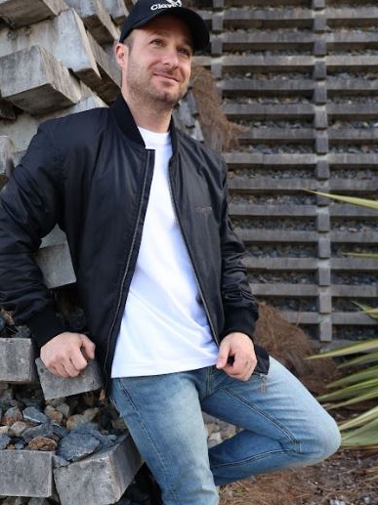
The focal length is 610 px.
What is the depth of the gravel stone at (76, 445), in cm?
178.5
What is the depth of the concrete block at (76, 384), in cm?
180.5
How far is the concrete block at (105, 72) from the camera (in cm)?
239.3
